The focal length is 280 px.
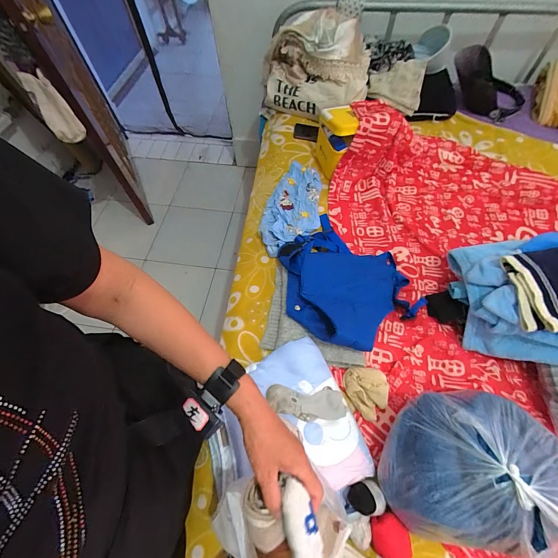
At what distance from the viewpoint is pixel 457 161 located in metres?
0.94

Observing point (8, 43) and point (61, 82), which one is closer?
point (8, 43)

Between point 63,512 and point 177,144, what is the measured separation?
6.552 ft

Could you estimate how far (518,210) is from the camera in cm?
84.0

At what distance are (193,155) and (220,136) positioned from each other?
248 mm

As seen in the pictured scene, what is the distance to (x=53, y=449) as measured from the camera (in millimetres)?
192

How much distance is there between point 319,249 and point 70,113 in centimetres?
96.8

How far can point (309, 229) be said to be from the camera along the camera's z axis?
0.80 metres

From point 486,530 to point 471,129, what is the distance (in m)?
1.18

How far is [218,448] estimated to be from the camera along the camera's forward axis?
1.790ft

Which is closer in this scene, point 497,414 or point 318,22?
point 497,414

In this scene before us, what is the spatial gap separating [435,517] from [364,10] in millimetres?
1490

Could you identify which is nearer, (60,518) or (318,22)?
(60,518)

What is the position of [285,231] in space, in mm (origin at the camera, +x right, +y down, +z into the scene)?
(17, -135, 796)

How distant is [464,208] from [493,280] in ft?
1.17

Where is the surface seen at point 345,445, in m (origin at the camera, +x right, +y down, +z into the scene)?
(0.126, 0.316, 0.538)

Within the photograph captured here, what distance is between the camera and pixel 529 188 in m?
0.85

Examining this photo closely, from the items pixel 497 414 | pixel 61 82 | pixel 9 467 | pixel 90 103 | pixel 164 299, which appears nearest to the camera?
pixel 9 467

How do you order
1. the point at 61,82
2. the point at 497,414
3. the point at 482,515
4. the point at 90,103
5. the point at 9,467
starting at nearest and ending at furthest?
the point at 9,467
the point at 482,515
the point at 497,414
the point at 61,82
the point at 90,103

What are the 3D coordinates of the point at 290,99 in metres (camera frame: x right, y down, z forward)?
(0.041, -0.627, 0.984)

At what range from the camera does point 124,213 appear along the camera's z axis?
1.61 meters

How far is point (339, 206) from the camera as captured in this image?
0.87 metres

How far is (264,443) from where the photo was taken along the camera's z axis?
1.097ft
